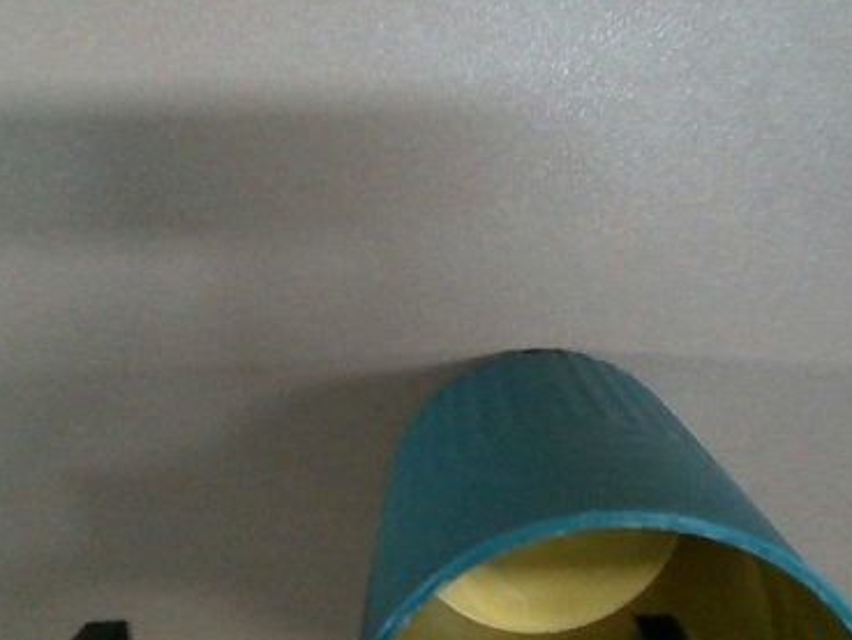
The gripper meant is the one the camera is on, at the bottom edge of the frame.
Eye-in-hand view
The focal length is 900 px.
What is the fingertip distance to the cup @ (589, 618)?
Roughly 3.2 inches.
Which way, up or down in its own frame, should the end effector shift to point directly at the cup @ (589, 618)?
Down.
